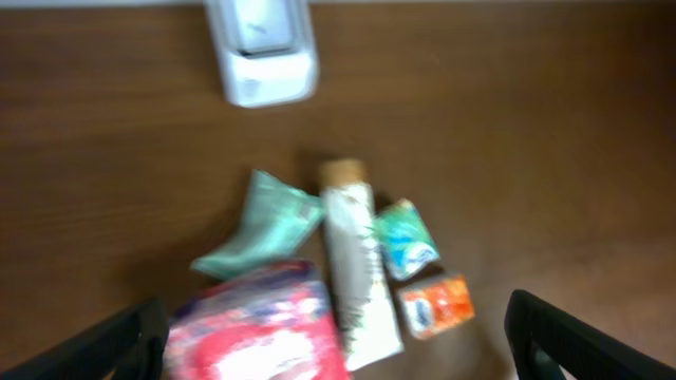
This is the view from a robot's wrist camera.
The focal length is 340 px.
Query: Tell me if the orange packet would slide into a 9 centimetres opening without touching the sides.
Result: Yep
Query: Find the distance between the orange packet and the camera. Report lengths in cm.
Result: It's about 37.6 centimetres away.
